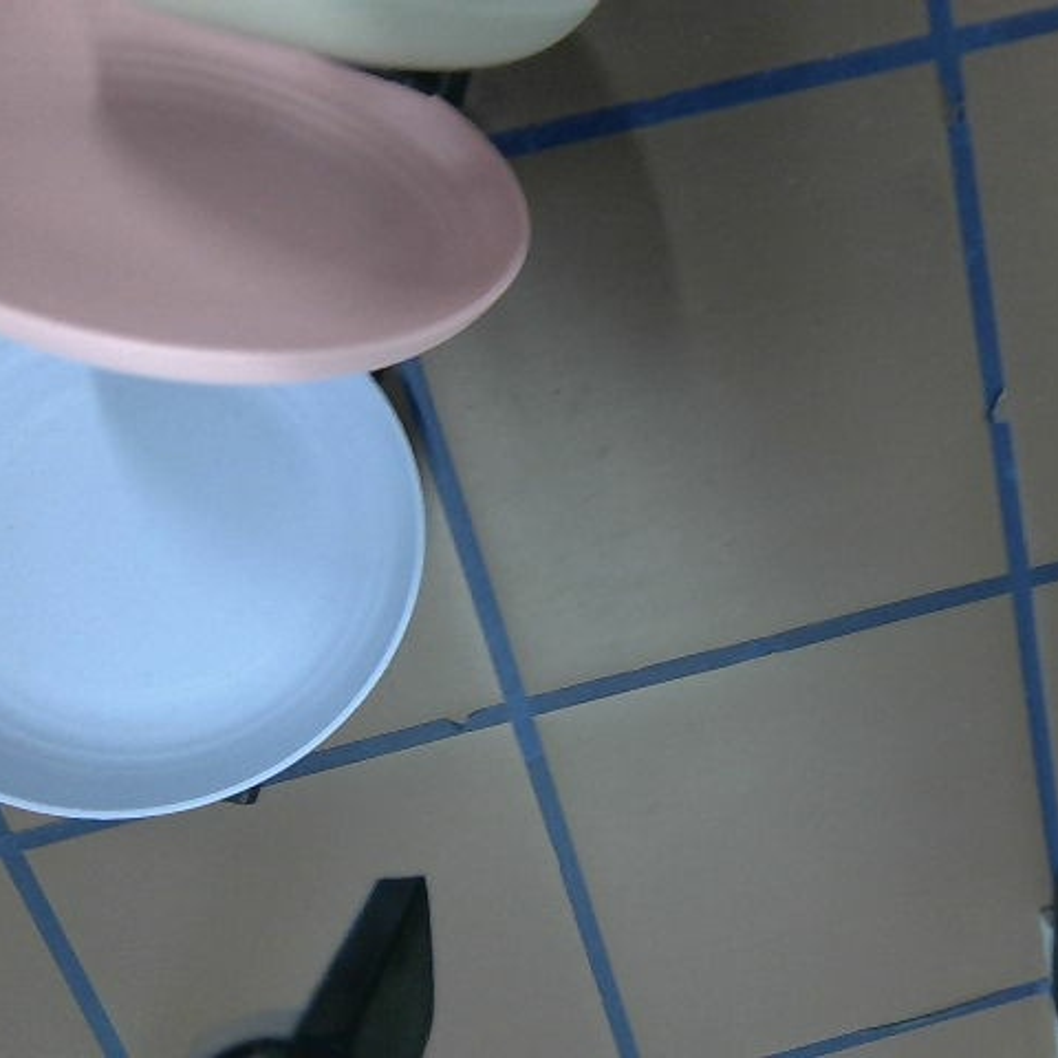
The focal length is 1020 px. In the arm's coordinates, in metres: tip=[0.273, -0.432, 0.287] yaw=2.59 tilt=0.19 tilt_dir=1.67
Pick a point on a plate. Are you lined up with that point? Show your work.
Plate: at (186, 563)
Where the gripper would land: (608, 492)
Error right in the image ~ -0.171 m
Error up in the image ~ -0.016 m
Image right, in the arm's axes = (cos(yaw), sin(yaw)) = (cos(2.59), sin(2.59)) = (-0.852, 0.524)
Image up, in the arm's axes = (-sin(yaw), cos(yaw)) = (-0.524, -0.852)
Move = error right * image right + error up * image up = -0.171 * (-0.852, 0.524) + (-0.016) * (-0.524, -0.852) = (0.154, -0.076) m
Target = tip + move = (0.273, -0.432) + (0.154, -0.076) = (0.427, -0.508) m
Length of the move = sqrt(0.154**2 + (-0.076)**2) = 0.172 m
Lined up (within 0.02 m)? 0.172 >= 0.02, so no
